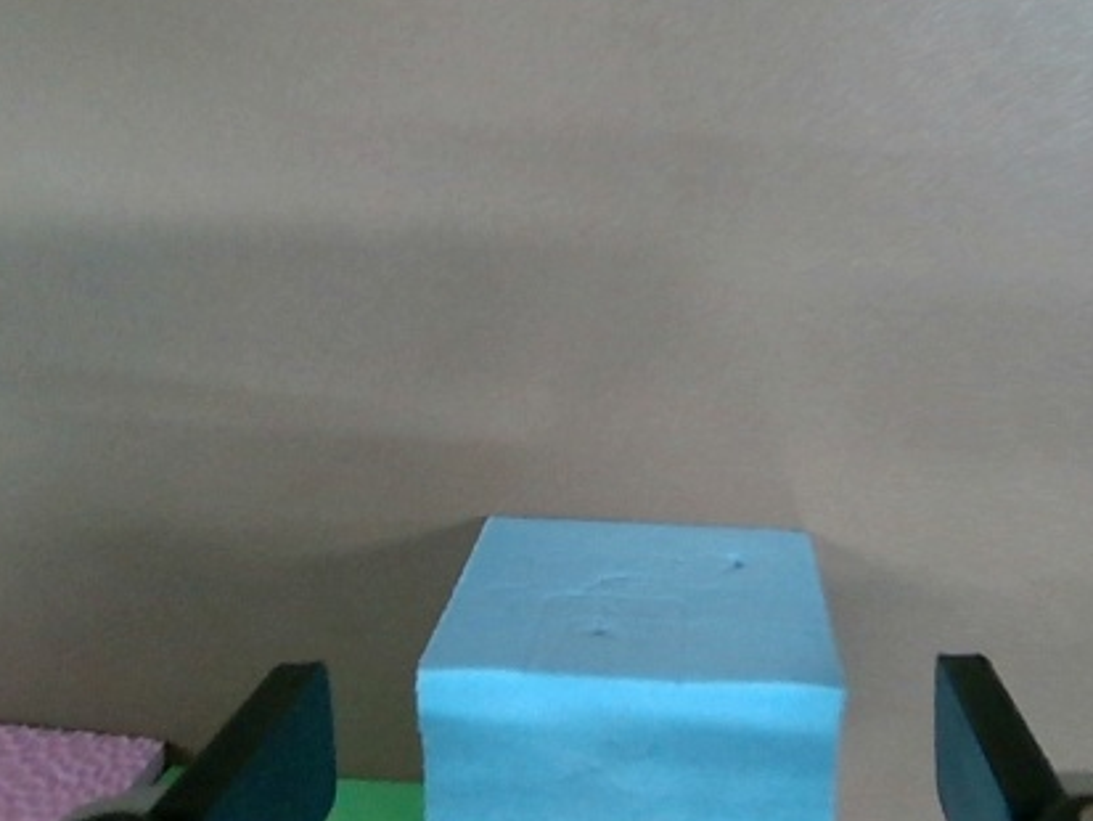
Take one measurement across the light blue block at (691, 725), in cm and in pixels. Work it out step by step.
True size ≈ 5.6 cm
Endpoints: (422, 725), (840, 725)
Size in pixels = 840 - 422 = 418 px
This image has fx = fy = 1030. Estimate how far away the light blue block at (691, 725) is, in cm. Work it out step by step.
Distance = focal length * true size / size in pixels = 1030 * 5.6 / 418 = 13.8 cm
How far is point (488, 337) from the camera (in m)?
0.19
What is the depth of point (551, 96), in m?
0.18
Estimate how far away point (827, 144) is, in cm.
18.4
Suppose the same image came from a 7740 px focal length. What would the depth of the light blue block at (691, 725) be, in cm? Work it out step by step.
Distance = focal length * true size / size in pixels = 7740 * 5.6 / 418 = 103.7 cm
